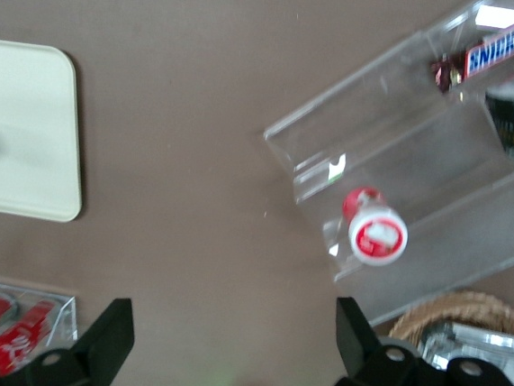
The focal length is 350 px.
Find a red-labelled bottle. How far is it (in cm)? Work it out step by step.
Position in the image: (8, 351)
Opposite edges: (10, 327), (33, 349)
Size in pixels = sqrt((33 - 10)^2 + (349 - 327)^2) = 32 px
Real size: about 4.8 cm
Distance from the camera = focal length * real size / size in pixels = 350 * 4.8 / 32 = 52.5 cm
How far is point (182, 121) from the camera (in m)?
0.497
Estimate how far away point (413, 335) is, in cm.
50.2
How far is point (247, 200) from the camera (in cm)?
52.4
